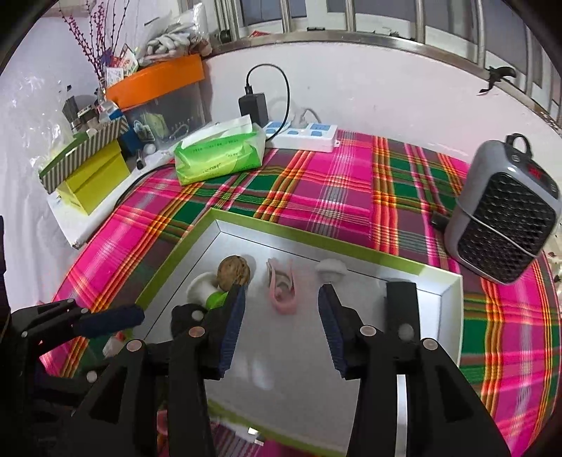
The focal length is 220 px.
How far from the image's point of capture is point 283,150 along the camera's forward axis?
0.350 meters

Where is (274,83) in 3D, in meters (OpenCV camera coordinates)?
(-0.013, -0.350, 0.407)

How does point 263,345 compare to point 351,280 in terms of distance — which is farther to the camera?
point 351,280

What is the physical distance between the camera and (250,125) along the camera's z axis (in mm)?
293

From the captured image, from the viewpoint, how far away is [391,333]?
0.125 m

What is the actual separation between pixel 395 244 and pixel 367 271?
0.181 feet

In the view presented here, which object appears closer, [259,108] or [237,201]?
[237,201]

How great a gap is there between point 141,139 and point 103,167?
17.9cm

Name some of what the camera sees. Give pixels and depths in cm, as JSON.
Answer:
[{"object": "white knob", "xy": [331, 268], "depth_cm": 16.4}, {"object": "walnut", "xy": [234, 272], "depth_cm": 16.7}, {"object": "pink clip", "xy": [283, 290], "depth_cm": 16.3}]

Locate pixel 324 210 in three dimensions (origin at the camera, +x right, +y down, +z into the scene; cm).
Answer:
(5.1, -2.9, 24.1)

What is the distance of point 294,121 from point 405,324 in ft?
1.167

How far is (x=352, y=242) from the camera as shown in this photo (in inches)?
8.07

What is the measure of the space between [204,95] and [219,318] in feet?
2.046

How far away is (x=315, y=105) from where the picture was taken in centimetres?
41.2

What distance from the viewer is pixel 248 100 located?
326mm

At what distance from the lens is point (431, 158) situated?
1.034 ft

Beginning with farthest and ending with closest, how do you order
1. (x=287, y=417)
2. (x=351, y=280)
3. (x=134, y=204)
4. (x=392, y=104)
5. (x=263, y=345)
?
(x=392, y=104) → (x=134, y=204) → (x=351, y=280) → (x=263, y=345) → (x=287, y=417)

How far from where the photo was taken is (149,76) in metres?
0.292
